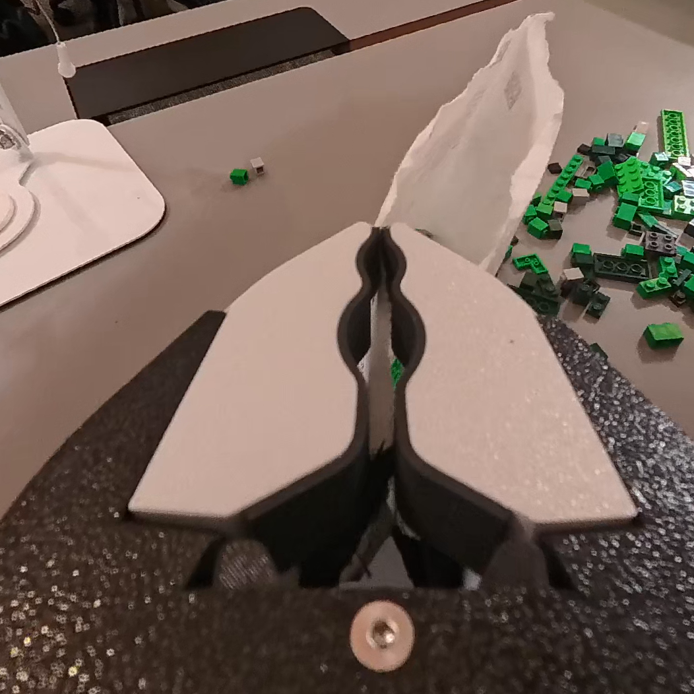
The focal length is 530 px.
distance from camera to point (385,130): 39.8 cm
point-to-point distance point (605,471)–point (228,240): 30.9 cm
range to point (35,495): 7.1 cm
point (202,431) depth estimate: 7.8 cm
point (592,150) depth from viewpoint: 35.6 cm
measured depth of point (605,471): 7.0 cm
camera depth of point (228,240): 34.6 cm
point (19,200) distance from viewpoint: 36.9 cm
